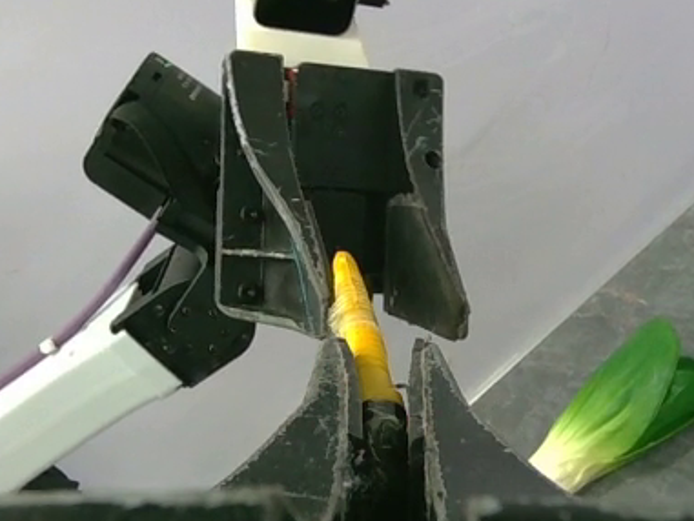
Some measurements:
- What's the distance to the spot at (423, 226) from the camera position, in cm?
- About 25.0 cm.
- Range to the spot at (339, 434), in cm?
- About 9.6 cm.
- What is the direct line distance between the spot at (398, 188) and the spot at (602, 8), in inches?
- About 23.7 in.
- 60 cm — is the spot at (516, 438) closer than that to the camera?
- No.
